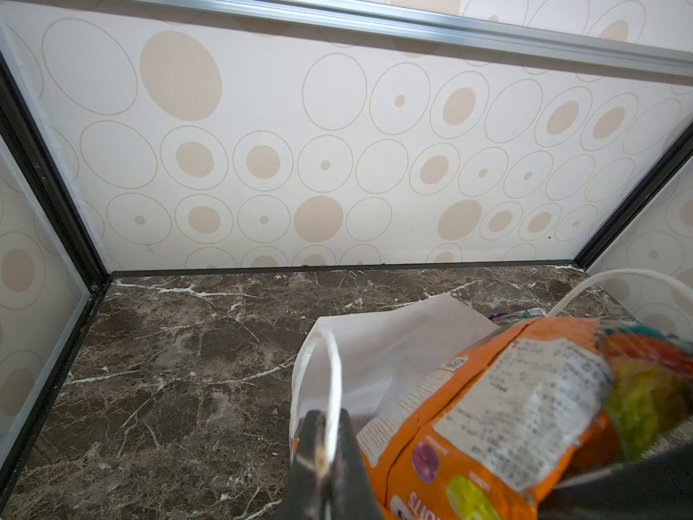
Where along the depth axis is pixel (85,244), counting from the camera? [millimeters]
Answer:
Somewhere near 481 mm.
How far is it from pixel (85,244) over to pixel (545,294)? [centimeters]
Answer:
Somewhere around 95.6 cm.
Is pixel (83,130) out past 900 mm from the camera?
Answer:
no
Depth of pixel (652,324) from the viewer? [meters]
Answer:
0.739 m, roughly.
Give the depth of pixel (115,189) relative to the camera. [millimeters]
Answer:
Maybe 464 mm.
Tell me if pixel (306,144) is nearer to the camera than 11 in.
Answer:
no
